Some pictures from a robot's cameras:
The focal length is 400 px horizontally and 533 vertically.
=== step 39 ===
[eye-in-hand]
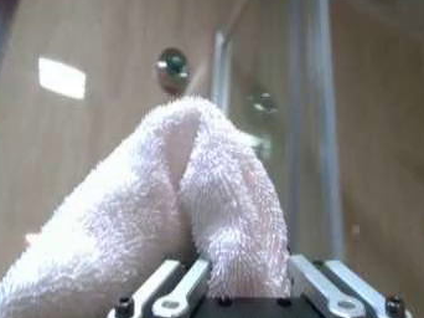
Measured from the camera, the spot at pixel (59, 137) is nine hundred thirty-eight millimetres away.
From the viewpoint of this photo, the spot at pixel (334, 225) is five hundred sixty-nine millimetres away.
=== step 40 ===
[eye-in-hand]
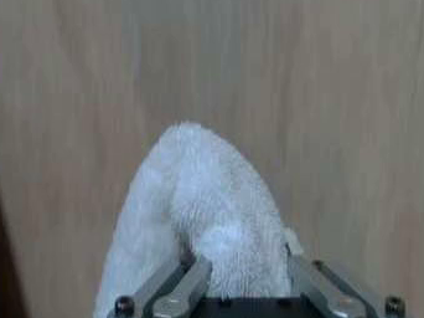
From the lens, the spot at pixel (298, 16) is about two hundred thirty-seven millimetres away.
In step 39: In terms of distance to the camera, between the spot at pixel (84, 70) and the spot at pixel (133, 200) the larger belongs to the spot at pixel (84, 70).
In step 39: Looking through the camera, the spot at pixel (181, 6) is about one thousand one hundred eighty-three millimetres away.
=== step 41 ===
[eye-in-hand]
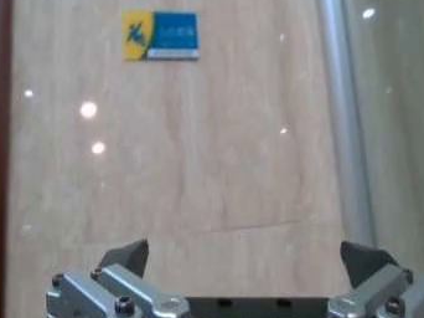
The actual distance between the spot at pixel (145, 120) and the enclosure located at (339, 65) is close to four hundred four millimetres.
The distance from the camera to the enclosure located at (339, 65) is eight hundred twenty-five millimetres.
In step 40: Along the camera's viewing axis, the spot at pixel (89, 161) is two hundred sixty-seven millimetres out.
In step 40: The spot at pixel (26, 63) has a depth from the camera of two hundred forty-nine millimetres.
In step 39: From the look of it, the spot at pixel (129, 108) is one thousand twenty-four millimetres from the camera.
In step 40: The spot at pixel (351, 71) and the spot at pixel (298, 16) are forty-three millimetres apart.
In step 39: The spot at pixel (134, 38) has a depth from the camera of one thousand ninety millimetres.
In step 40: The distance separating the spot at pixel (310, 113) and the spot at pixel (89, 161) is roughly one hundred forty-five millimetres.
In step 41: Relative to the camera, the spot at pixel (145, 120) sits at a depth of seven hundred sixty-four millimetres.
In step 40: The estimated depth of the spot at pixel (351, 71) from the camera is two hundred forty-six millimetres.
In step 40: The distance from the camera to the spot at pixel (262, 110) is two hundred fifty-five millimetres.
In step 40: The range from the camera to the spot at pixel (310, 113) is two hundred fifty-five millimetres.
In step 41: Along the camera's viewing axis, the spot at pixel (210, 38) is eight hundred eleven millimetres out.
